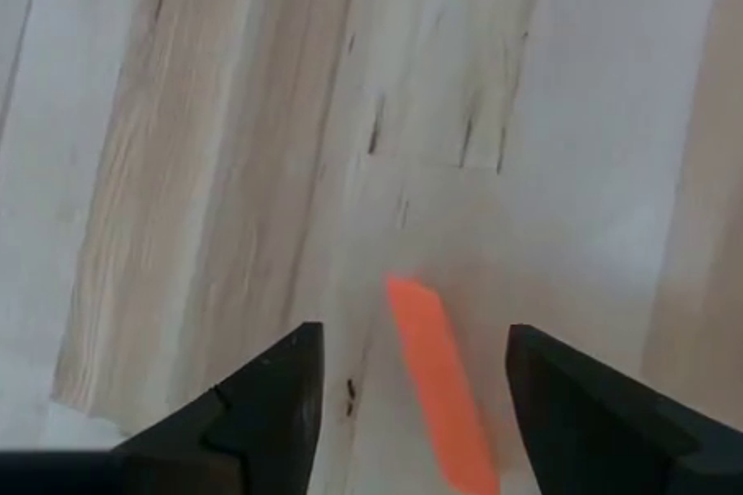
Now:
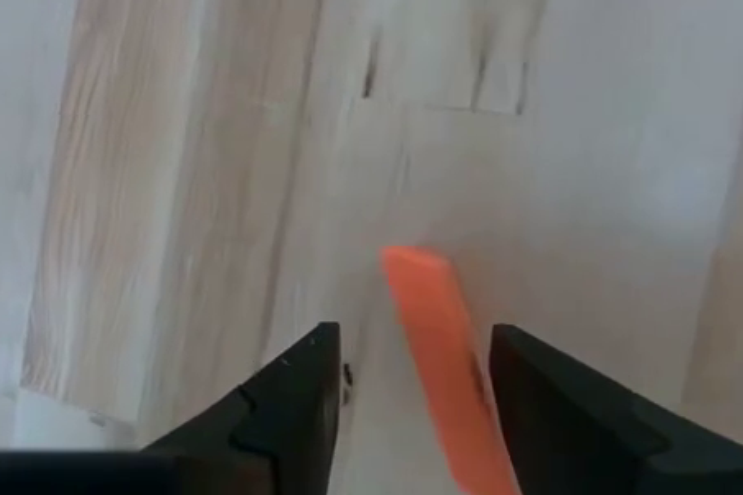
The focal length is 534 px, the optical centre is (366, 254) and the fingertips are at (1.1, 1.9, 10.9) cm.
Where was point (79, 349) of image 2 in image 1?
[108, 366]
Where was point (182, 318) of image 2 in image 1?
[205, 338]
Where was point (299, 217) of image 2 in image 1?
[313, 251]
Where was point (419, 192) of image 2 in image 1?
[414, 231]
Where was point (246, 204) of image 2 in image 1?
[267, 239]
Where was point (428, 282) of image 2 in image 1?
[420, 307]
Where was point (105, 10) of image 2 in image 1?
[147, 71]
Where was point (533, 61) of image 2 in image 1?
[510, 127]
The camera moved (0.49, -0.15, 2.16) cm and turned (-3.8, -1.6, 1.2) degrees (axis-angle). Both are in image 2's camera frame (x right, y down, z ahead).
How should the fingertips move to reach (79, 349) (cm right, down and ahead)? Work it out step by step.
Same point in image 1: (108, 366)
Lens distortion: small
With the camera's turn undone = (108, 366) rotated by (3.8, 1.6, -1.2) degrees = (131, 333)
Parallax in x = 131 - 79 = 52 px
Pixels from centre = 131 - 366 = -235 px
Depth = (focal length * move right - pixels from centre * move ahead) / parallax = (534 * 0.49 - (-235) * 2.16) / 52 = (261.66 - (-507.6)) / 52 = 769.26 / 52 = 14.8 cm
Right of the camera = (x - centre x) * depth / focal length = (79 - 366) * 14.8 / 534 = -8.0 cm
Down from the camera = (y - centre y) * depth / focal length = (349 - 254) * 14.8 / 534 = 2.6 cm
From the fingertips = (right, down, depth) - fingertips = (-8.0, 2.6, 14.8) - (1.1, 1.9, 10.9) = (-9.1, 0.7, 3.9) cm
Would the fingertips close on that exact spot? no
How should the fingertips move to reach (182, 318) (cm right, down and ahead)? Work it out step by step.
Same point in image 1: (205, 338)
Lens distortion: small
With the camera's turn undone = (205, 338) rotated by (3.8, 1.6, -1.2) degrees = (224, 305)
Parallax in x = 224 - 182 = 42 px
Pixels from centre = 224 - 366 = -142 px
Depth = (focal length * move right - pixels from centre * move ahead) / parallax = (534 * 0.49 - (-142) * 2.16) / 42 = (261.66 - (-306.72)) / 42 = 568.38 / 42 = 13.5 cm
Right of the camera = (x - centre x) * depth / focal length = (182 - 366) * 13.5 / 534 = -4.7 cm
Down from the camera = (y - centre y) * depth / focal length = (318 - 254) * 13.5 / 534 = 1.6 cm
From the fingertips = (right, down, depth) - fingertips = (-4.7, 1.6, 13.5) - (1.1, 1.9, 10.9) = (-5.8, -0.3, 2.6) cm
Would the fingertips close on that exact spot? no
